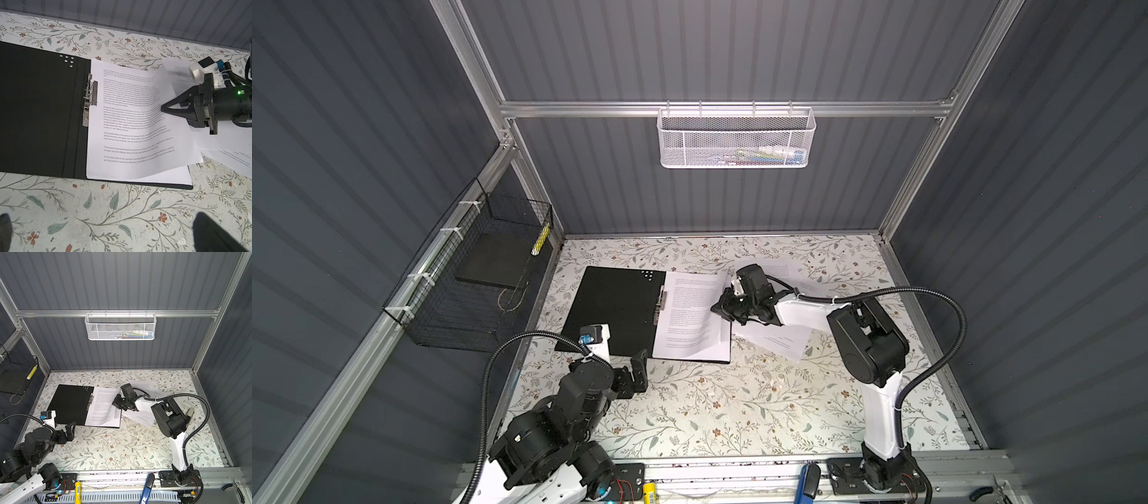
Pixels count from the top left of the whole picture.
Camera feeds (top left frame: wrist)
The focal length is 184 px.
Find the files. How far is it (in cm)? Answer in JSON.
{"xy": [132, 130], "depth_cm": 40.2}
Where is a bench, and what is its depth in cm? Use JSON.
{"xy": [95, 224], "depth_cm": 29.3}
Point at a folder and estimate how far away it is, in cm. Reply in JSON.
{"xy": [9, 113], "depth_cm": 36.0}
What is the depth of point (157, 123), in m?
0.41
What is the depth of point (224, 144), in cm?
44.1
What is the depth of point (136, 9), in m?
0.61
